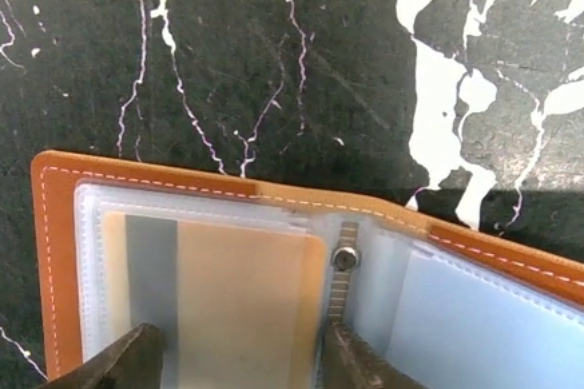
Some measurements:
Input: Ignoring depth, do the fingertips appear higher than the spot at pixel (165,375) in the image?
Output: yes
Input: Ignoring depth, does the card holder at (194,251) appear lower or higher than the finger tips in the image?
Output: higher
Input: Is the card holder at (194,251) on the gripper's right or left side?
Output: left
